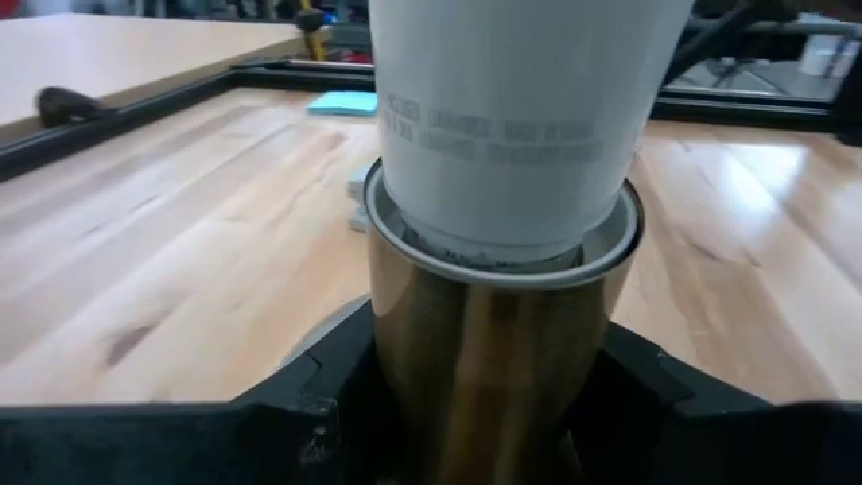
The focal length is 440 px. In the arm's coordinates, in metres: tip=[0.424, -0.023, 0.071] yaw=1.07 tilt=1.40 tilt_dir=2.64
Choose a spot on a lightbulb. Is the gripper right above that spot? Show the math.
Lightbulb: pixel (519, 121)
Spot straight below the gripper: below the picture
Offset right in the picture ≈ -0.003 m
Offset up in the picture ≈ -0.037 m, ignoring height (the point only appears above the landing spot because of the viewpoint)
Picture right, in the arm's axes = (cos(yaw), sin(yaw)) = (cos(1.07), sin(1.07)) = (0.480, 0.877)
Picture up, in the arm's axes = (-sin(yaw), cos(yaw)) = (-0.877, 0.480)
Move = offset right · picture right + offset up · picture up = -0.003 · (0.480, 0.877) + (-0.037) · (-0.877, 0.480) = (0.031, -0.020) m
Target = tip + move = (0.424, -0.023) + (0.031, -0.020) = (0.455, -0.043) m
Distance to move = √(0.031² + (-0.020)²) = 0.037 m
Lined up (within 0.02 m)? 0.037 ≥ 0.02, so no
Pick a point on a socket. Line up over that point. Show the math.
Socket: pixel (492, 337)
Spot straight below the gripper: below the picture
Offset right in the picture ≈ -0.003 m
Offset up in the picture ≈ -0.040 m, ignoring height (the point only appears above the landing spot because of the viewpoint)
Picture right, in the arm's axes = (cos(yaw), sin(yaw)) = (cos(1.07), sin(1.07)) = (0.480, 0.877)
Picture up, in the arm's axes = (-sin(yaw), cos(yaw)) = (-0.877, 0.480)
Move = offset right · picture right + offset up · picture up = -0.003 · (0.480, 0.877) + (-0.040) · (-0.877, 0.480) = (0.034, -0.022) m
Target = tip + move = (0.424, -0.023) + (0.034, -0.022) = (0.458, -0.045) m
Distance to move = √(0.034² + (-0.022)²) = 0.040 m
Lined up before moving (within 0.02 m)? 0.040 ≥ 0.02, so no
